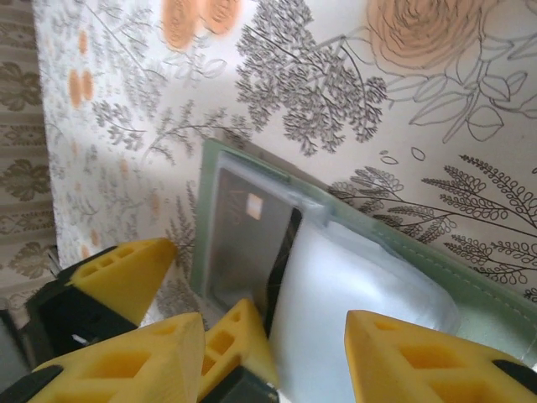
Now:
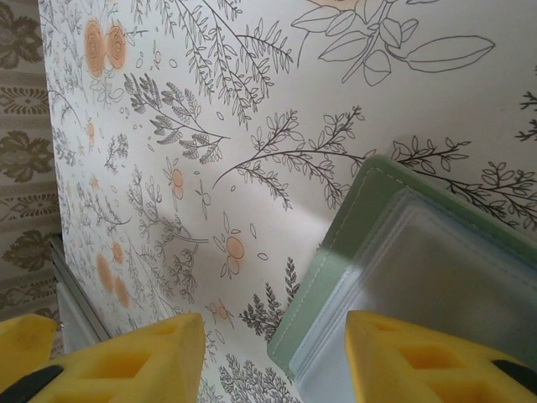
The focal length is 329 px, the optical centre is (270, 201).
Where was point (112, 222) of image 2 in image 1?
[90, 213]
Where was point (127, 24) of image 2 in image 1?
[92, 70]
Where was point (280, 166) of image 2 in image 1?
[168, 141]
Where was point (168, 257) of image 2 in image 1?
[123, 225]
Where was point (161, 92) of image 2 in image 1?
[112, 110]
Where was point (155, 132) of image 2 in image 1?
[111, 137]
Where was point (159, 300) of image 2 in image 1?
hidden
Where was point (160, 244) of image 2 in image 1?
[118, 217]
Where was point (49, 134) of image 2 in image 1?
[46, 160]
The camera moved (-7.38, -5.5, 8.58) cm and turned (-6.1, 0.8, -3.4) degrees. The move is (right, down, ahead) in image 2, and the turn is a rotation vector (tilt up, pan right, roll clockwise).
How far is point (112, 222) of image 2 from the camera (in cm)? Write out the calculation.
Match in image 1: (90, 213)
Lens distortion: small
Without the rotation = (90, 213) rotated by (6.1, -0.8, 3.4) degrees = (84, 167)
Parallax in y = 167 - 222 = -55 px
Pixels from centre = 167 - 201 = -34 px
Depth = (focal length * move down - pixels from centre * move ahead) / parallax = (329 * (-5.5) - (-34) * 8.58) / (-55) = (-1809.5 - (-291.72)) / (-55) = -1517.78 / (-55) = 27.6 cm
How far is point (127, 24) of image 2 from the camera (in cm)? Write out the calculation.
Match in image 1: (92, 70)
Lens distortion: small
Without the rotation = (92, 70) rotated by (6.1, -0.8, 3.4) degrees = (86, 15)
Parallax in x = 86 - 127 = -41 px
Pixels from centre = 86 - 270 = -184 px
Depth = (focal length * move right - pixels from centre * move ahead) / parallax = (329 * (-7.38) - (-184) * 8.58) / (-41) = (-2428.02 - (-1578.72)) / (-41) = -849.3 / (-41) = 20.7 cm
